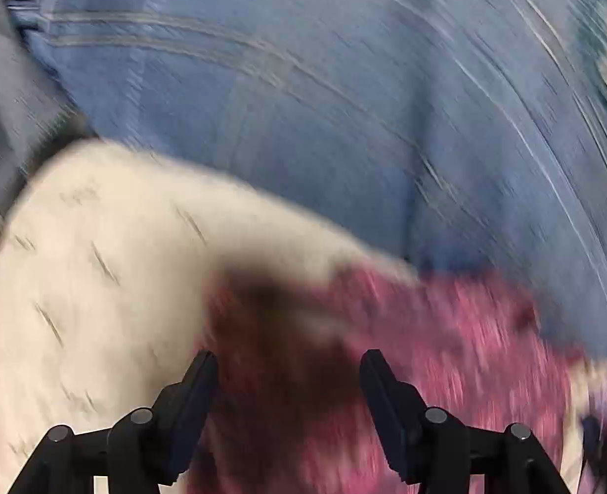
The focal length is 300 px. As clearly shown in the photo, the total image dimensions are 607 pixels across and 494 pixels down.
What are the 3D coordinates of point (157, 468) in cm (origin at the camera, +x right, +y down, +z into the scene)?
(-3.7, 5.5, 5.5)

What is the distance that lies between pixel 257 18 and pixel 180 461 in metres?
0.213

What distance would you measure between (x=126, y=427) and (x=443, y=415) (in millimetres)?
92

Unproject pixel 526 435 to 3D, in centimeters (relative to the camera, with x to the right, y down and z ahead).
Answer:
(6.8, 5.3, 5.9)

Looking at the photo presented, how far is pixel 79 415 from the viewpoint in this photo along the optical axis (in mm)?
112

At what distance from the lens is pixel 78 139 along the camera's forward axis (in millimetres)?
176

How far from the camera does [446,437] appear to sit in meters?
0.064

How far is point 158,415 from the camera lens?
7.1 centimetres

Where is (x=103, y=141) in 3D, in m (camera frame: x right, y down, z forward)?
(-0.147, -0.083, 0.182)

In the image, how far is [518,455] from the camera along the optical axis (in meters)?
0.053

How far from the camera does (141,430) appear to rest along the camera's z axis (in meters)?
0.063

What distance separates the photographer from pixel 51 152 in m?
0.160

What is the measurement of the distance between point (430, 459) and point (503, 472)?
0.91 inches

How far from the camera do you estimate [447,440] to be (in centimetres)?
6.3

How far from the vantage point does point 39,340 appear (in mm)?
120
